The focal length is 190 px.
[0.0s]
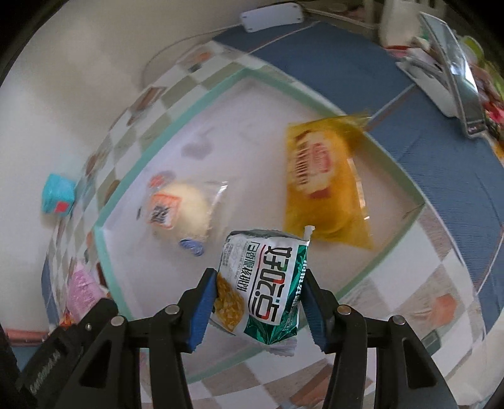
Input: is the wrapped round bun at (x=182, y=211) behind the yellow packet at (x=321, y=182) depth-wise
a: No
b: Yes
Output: b
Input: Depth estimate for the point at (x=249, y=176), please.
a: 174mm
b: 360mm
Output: a
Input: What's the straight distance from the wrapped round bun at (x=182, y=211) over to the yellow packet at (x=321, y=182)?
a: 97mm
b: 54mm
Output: a
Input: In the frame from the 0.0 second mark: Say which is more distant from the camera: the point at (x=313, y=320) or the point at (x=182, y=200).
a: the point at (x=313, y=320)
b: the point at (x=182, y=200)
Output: b
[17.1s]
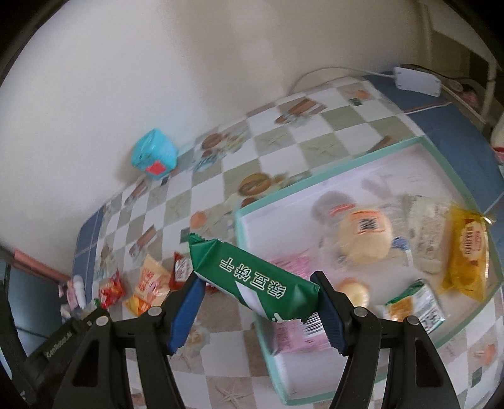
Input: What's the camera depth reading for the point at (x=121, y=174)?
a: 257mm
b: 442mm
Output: b
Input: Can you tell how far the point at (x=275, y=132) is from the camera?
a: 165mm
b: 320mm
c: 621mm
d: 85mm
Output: b
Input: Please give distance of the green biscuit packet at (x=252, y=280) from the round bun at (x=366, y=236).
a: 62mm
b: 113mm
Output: b
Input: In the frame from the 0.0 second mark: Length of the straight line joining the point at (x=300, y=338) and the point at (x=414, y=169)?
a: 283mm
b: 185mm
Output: b
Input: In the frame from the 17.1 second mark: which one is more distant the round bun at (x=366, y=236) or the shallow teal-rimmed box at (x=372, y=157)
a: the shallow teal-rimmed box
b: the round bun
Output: a
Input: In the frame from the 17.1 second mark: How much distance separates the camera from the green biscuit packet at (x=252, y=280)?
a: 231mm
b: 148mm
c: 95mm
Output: c
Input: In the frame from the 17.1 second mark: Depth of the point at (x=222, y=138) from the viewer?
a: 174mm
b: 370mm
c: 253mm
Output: b
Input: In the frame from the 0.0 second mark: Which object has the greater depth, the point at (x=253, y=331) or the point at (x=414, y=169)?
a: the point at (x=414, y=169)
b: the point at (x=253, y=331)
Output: a
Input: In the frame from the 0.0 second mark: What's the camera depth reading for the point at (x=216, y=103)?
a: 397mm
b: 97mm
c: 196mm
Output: c
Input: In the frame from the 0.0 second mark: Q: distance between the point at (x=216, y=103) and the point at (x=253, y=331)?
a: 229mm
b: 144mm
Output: a
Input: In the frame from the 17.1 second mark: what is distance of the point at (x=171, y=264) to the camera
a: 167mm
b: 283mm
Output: b
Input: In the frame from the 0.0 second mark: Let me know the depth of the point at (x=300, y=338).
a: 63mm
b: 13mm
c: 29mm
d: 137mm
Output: d
